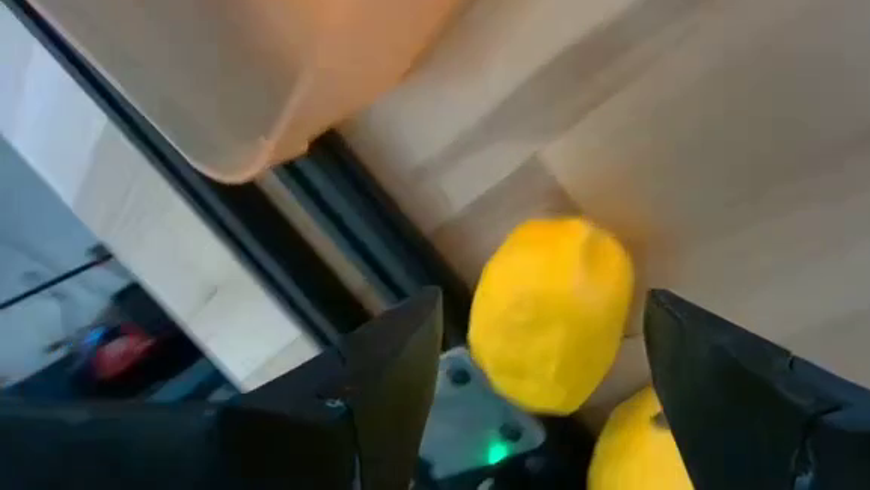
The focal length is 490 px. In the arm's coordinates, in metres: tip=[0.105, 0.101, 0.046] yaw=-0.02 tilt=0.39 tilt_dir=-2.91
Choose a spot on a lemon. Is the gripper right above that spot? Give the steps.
Lemon: at (551, 306)
Spot straight below the gripper: (571, 237)
Gap right in the image ≈ -0.003 m
Gap up in the image ≈ -0.016 m
Image right, in the arm's axes = (cos(yaw), sin(yaw)) = (cos(-0.02), sin(-0.02)) = (1.000, -0.020)
Image up, in the arm's axes = (-sin(yaw), cos(yaw)) = (0.020, 1.000)
Move = gap right · image right + gap up · image up = -0.003 · (1.000, -0.020) + (-0.016) · (0.020, 1.000) = (-0.003, -0.016) m
Target = tip + move = (0.105, 0.101) + (-0.003, -0.016) = (0.102, 0.085) m
Length of the move = √((-0.003)² + (-0.016)²) = 0.016 m
Lined up (within 0.02 m)? 0.016 < 0.02, so yes
